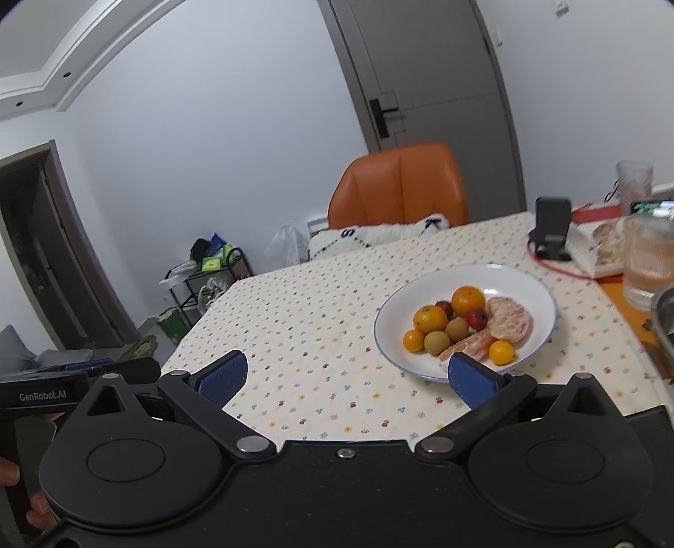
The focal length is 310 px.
(1) How far away from the viewer does the dotted tablecloth @ (x=303, y=321) sit (centimeters)? Return JSON.
Solution: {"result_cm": 49.5}
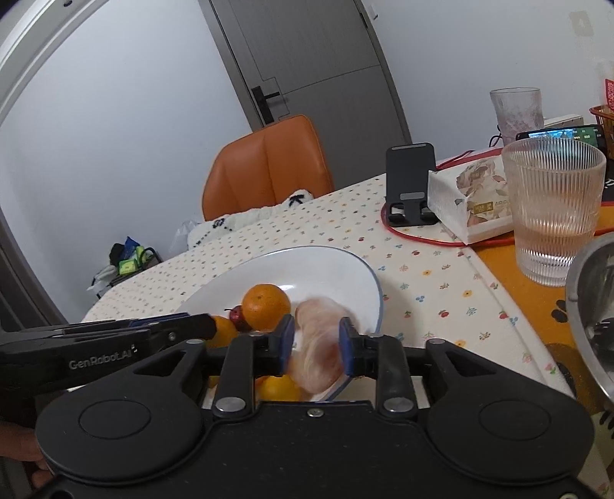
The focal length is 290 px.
(2) How far away from the viewer does pixel (x=283, y=217) sit (centimeters)? Return JSON.
Solution: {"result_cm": 50.4}
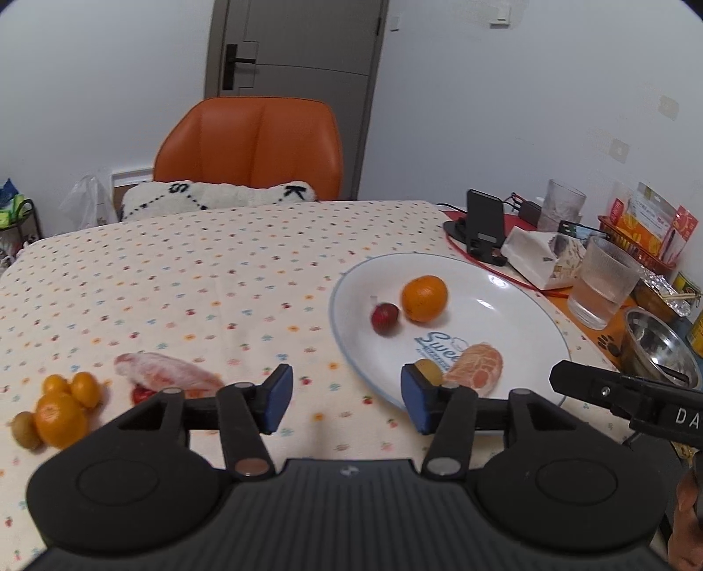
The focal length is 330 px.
(3) How far away from the viewer does pixel (x=183, y=323) sit (centimeters)? Return JSON.
Solution: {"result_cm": 25.4}
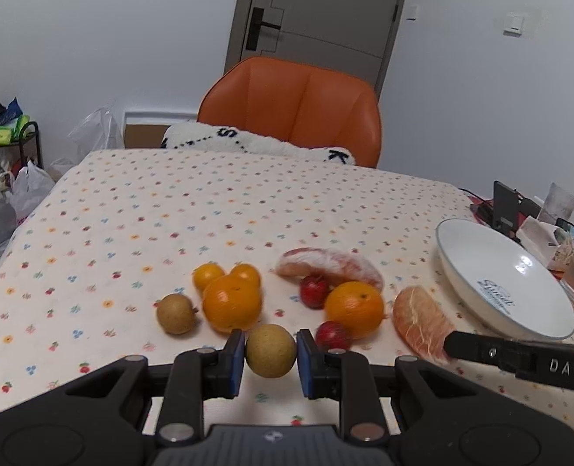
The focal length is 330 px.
(4) How far away from the viewer does the big orange @ (x=232, y=303) sit (centimeters)? Return JSON.
Solution: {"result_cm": 19.5}
